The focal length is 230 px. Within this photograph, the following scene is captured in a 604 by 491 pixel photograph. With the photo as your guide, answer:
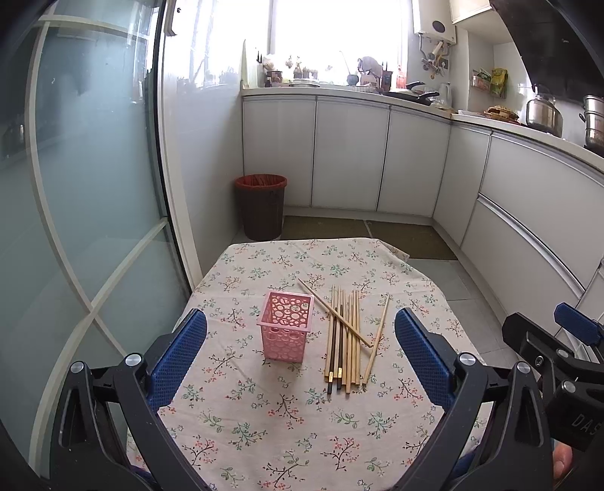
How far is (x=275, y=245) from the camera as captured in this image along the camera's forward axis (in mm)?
673

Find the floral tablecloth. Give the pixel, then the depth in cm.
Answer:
(287,423), 27.2 cm

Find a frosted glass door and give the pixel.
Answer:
(76, 189)

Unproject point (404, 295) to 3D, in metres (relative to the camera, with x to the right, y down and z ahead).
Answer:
(0.246, 0.116, 0.513)

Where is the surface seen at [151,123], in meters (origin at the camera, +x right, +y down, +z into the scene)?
(-0.270, -0.223, 0.310)

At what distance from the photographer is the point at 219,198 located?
96.7 cm

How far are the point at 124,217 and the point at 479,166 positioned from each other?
1.307 m

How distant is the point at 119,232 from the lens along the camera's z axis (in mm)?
275

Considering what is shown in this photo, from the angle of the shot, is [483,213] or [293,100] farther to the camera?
[293,100]

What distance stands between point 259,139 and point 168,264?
966mm

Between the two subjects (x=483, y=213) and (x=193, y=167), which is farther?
(x=483, y=213)

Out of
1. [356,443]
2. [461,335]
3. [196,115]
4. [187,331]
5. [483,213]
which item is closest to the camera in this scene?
[187,331]

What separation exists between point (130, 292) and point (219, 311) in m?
0.203

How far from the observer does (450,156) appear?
1.089 m

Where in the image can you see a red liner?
(260, 181)

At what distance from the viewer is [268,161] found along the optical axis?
124.0 centimetres

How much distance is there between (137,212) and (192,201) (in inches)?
16.66

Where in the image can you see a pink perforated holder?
(288, 324)

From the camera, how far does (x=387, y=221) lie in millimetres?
1415

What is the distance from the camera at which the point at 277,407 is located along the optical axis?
0.965 ft

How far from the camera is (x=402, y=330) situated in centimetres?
9.9
